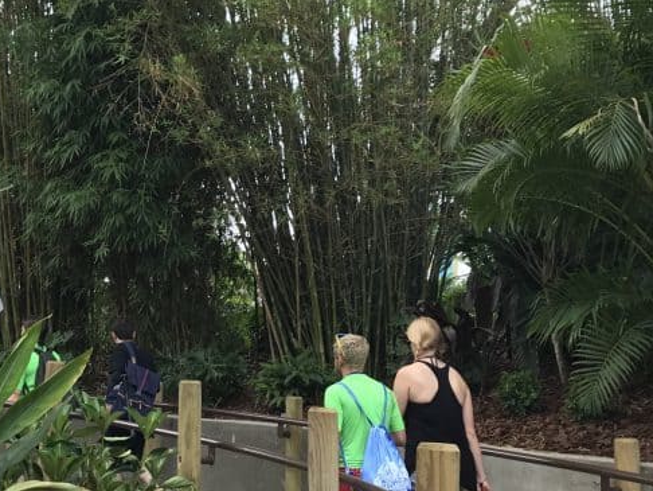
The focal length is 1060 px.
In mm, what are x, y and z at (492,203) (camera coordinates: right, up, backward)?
(979, 252, -6494)

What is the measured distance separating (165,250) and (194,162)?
732mm

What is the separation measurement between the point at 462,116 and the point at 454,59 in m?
1.80

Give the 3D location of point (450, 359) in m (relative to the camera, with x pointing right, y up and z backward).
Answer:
(0.90, -0.83, -7.99)

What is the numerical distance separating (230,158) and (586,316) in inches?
103

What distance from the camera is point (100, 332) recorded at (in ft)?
30.4

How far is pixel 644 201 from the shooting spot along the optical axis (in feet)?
19.8

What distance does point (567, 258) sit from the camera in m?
7.73

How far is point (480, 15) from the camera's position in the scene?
7.79 metres

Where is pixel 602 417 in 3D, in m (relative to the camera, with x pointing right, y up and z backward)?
(1.59, -1.00, -6.43)

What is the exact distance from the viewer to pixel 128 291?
8781 mm

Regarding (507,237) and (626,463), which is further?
(507,237)

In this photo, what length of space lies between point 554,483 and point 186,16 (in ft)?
13.7

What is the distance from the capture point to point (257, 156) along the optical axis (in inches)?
289

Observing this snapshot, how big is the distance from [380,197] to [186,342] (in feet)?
8.68

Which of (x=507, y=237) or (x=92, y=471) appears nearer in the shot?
(x=92, y=471)

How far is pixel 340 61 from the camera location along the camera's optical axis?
729 centimetres

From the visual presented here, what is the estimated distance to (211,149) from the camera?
7.53 metres

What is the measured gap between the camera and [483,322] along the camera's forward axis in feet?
27.9

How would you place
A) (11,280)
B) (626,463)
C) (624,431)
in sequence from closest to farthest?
(626,463), (624,431), (11,280)

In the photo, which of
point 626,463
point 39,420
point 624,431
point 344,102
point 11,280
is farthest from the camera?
point 11,280

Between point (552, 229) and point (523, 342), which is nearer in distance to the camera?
point (552, 229)

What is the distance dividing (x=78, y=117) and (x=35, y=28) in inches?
30.7
